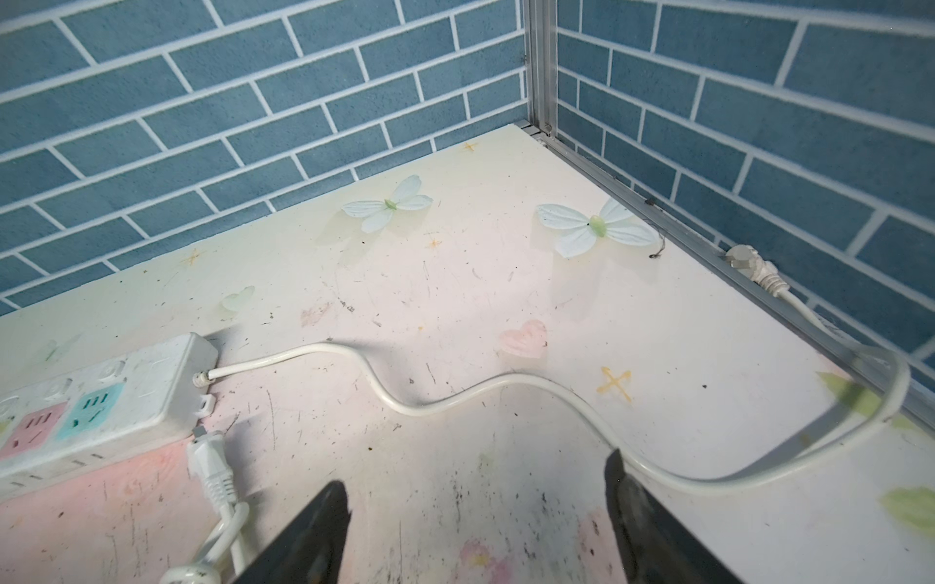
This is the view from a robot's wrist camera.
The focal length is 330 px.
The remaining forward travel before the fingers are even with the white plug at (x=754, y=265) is two hundred eight millimetres.
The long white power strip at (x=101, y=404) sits three hundred ten millimetres from the gripper's fingertips.
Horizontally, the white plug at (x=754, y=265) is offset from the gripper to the right.
